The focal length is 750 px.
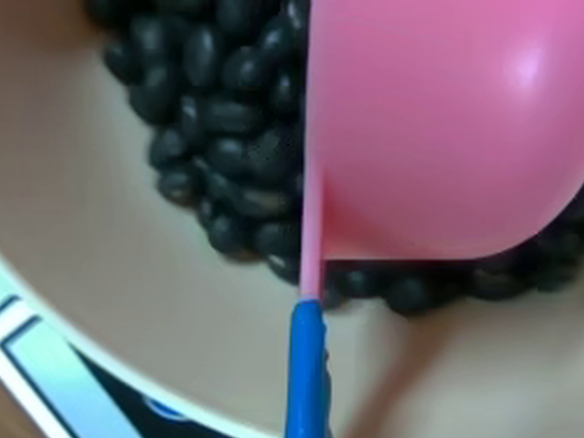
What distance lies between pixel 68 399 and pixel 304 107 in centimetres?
10.8

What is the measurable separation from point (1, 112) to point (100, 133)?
0.023 metres

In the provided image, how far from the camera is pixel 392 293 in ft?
0.478

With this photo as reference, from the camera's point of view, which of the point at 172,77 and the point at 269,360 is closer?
the point at 269,360

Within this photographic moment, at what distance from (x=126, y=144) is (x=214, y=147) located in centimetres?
1.7

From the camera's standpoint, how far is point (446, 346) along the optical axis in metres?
0.135

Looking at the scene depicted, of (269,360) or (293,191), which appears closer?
(269,360)

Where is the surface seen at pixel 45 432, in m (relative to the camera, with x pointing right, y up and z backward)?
(-0.066, -0.057, -0.199)

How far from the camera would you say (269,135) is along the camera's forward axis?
0.456ft

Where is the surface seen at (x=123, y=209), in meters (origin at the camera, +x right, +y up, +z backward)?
(-0.030, 0.001, -0.134)

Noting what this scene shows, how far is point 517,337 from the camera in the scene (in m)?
0.135

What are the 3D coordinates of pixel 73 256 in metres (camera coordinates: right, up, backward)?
(-0.033, -0.006, -0.116)

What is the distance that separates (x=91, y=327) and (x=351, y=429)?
0.134 feet

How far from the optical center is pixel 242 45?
139 mm

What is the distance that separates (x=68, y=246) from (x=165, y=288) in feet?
0.058

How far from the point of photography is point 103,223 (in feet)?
0.416

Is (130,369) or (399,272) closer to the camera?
(130,369)

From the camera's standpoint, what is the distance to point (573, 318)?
13.6 cm

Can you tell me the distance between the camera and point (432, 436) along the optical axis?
109 mm

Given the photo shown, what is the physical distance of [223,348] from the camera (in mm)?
118

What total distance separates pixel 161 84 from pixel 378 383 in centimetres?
6.8
